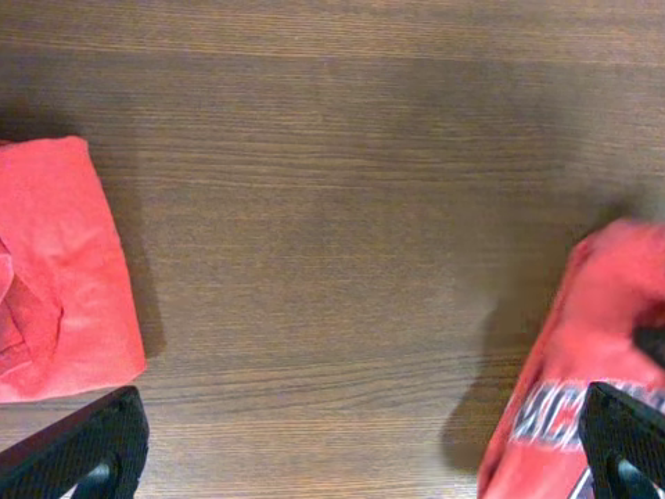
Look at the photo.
Along where the gripper points, the separation between its tips and the cloth near [31, 323] is 18.2cm.
I need to move sideways to line up with the cloth near [31, 323], and the move is 23.1cm to the left.
